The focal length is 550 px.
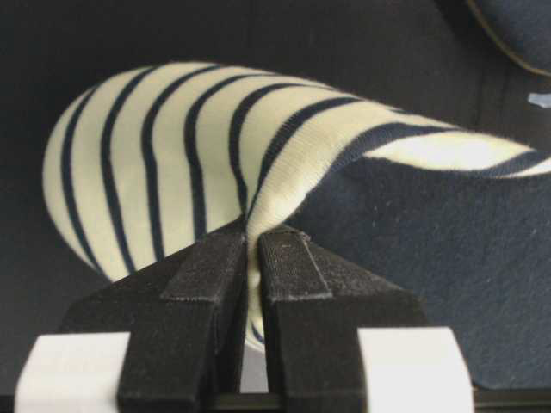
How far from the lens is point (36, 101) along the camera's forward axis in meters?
0.217

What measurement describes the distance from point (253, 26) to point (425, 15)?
0.220 feet

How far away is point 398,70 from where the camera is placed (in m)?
0.216

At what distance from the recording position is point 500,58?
215 millimetres

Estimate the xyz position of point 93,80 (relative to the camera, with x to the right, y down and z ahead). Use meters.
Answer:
(-0.068, -0.049, 0.216)

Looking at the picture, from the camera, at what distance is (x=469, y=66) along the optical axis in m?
0.216

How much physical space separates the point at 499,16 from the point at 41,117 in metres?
0.178

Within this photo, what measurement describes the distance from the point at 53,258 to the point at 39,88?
2.77 inches

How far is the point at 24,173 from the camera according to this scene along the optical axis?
222 millimetres

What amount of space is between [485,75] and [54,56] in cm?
17.1

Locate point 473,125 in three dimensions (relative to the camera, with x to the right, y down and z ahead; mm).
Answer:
(84, -32, 221)

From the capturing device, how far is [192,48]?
8.40 inches

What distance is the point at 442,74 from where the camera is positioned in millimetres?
217

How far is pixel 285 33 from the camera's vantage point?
0.699 feet
